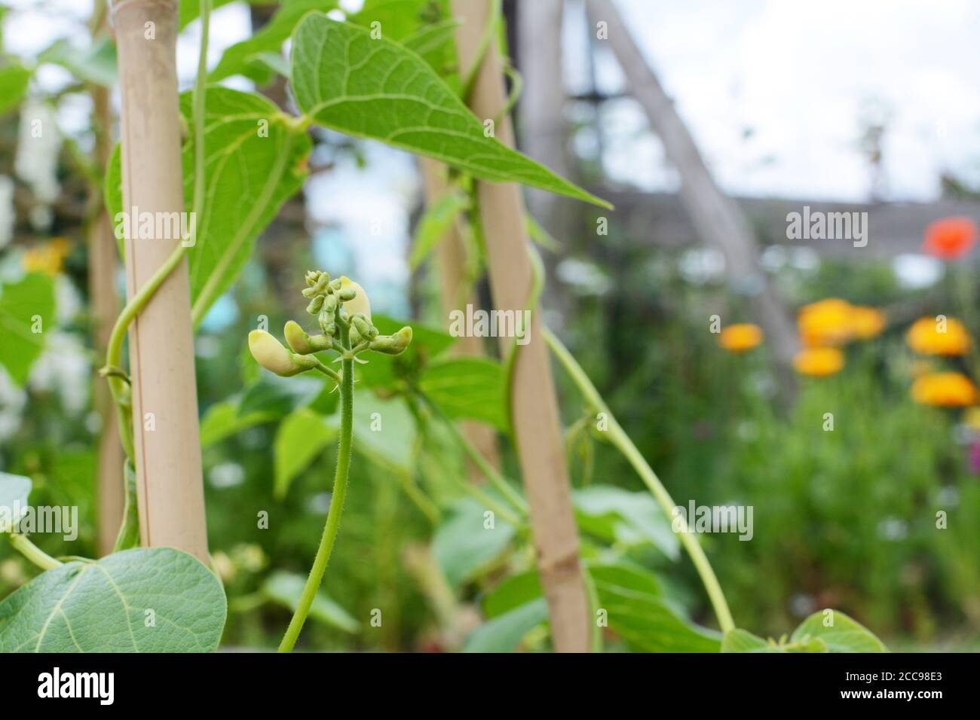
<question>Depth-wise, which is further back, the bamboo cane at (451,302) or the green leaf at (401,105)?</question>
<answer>The bamboo cane.</answer>
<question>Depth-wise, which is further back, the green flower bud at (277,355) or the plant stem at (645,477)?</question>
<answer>The plant stem.</answer>
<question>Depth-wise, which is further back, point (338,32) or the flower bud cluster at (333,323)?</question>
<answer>Point (338,32).</answer>
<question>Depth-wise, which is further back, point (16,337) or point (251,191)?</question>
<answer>Point (16,337).</answer>
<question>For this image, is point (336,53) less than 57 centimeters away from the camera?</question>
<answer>Yes.</answer>
